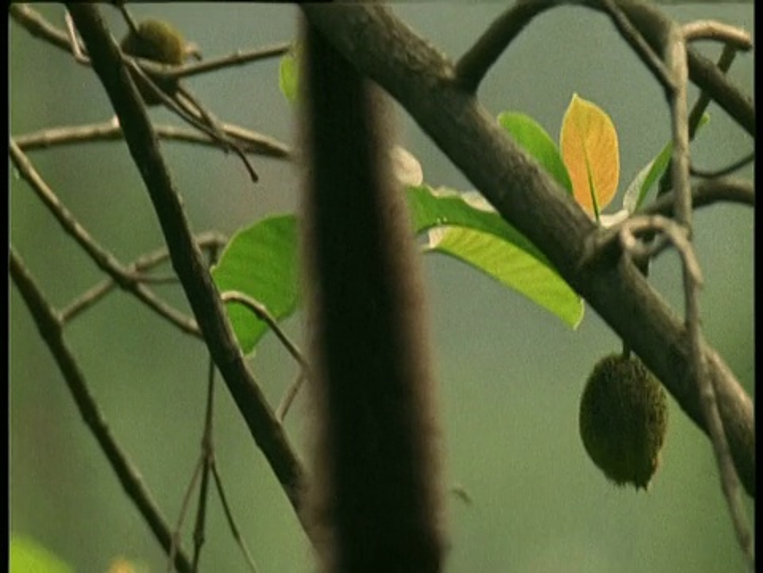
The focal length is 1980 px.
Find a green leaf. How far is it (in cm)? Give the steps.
Location: (491, 249)
Edge pixels: (407, 190), (582, 312)
Size in the image = √((582 - 407)² + (312 - 190)²) = 213 px
Physical size ≈ 13.5 cm
Distance from the camera = focal length × physical size / size in the image = 1980 × 13.5 / 213 = 125.5 cm
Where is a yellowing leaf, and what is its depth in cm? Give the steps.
Location: (590, 153)
Edge pixels: (580, 97), (598, 217)
Size in the image = √((598 - 580)² + (217 - 97)²) = 121 px
Physical size ≈ 7.6 cm
Distance from the camera = focal length × physical size / size in the image = 1980 × 7.6 / 121 = 124.4 cm
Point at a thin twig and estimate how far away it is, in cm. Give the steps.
Location: (162, 134)
Edge pixels: (13, 137), (290, 150)
Size in the image = √((290 - 13)² + (150 - 137)²) = 277 px
Physical size ≈ 20.7 cm
Distance from the camera = focal length × physical size / size in the image = 1980 × 20.7 / 277 = 148.0 cm
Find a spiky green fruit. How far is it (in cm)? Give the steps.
Location: (623, 420)
Edge pixels: (617, 355), (630, 483)
Size in the image = √((630 - 617)² + (483 - 355)²) = 129 px
Physical size ≈ 7.3 cm
Distance from the camera = focal length × physical size / size in the image = 1980 × 7.3 / 129 = 112.0 cm
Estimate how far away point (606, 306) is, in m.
0.96
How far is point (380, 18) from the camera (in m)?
1.04
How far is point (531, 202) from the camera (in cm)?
98.7
